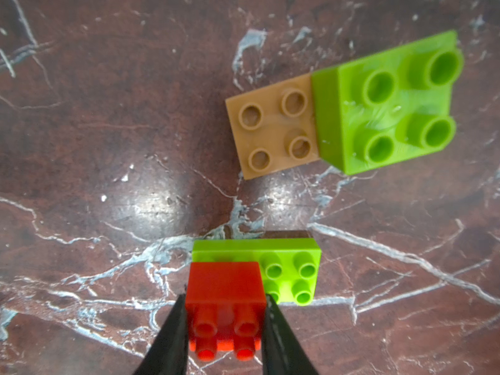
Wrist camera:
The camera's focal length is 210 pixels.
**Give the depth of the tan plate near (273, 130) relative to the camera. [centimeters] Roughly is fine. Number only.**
8

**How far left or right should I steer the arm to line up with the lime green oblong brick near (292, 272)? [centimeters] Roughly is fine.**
3 right

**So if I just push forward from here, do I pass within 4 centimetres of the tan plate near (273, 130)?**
no

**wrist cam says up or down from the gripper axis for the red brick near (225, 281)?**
up

